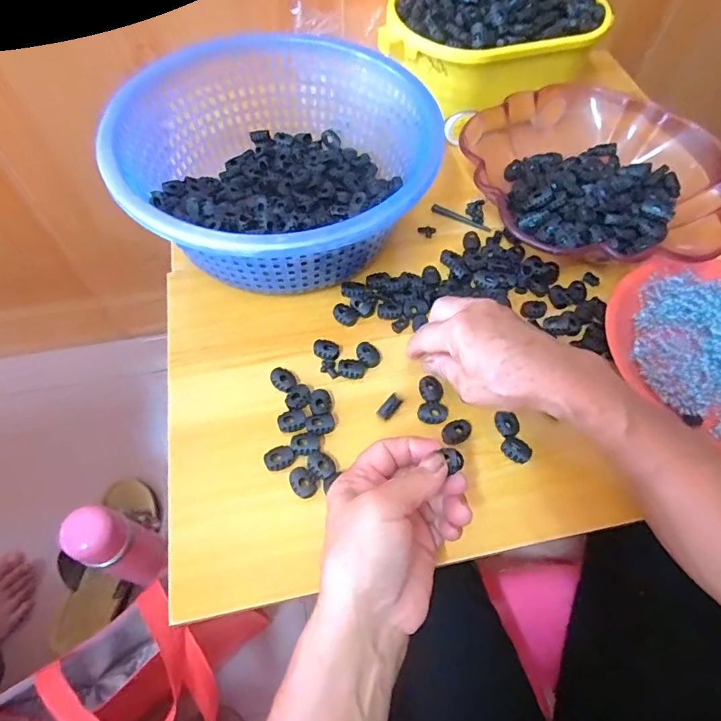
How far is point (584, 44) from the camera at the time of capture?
19.57 inches

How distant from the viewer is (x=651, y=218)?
0.450m

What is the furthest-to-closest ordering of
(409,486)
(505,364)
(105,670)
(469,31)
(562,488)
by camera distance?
1. (105,670)
2. (469,31)
3. (562,488)
4. (505,364)
5. (409,486)

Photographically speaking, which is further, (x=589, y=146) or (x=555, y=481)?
(x=589, y=146)

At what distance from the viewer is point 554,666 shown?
462 mm

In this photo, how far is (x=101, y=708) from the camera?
0.429 m

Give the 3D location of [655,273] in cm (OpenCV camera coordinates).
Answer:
(26.4, -7.8, 43.2)

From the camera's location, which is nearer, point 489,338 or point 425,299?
point 489,338

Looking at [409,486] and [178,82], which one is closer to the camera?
[409,486]

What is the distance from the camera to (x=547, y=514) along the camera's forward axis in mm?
352

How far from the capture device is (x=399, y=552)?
0.250m

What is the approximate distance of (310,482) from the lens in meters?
0.345

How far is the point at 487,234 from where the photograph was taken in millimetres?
478

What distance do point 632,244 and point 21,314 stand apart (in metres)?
0.931

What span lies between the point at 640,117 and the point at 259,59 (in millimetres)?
408

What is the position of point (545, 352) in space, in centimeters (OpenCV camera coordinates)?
(11.7, -0.5, 30.4)

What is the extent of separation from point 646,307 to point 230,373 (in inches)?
14.33

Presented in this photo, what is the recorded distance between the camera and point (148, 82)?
43.1cm

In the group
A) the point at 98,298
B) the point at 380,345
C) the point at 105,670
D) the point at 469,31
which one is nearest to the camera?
the point at 380,345

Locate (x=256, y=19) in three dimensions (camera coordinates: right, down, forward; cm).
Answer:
(-11.9, -39.2, 55.4)

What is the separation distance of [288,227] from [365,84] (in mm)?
194

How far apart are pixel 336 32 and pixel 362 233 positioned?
0.373 meters

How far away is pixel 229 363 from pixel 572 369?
261 millimetres
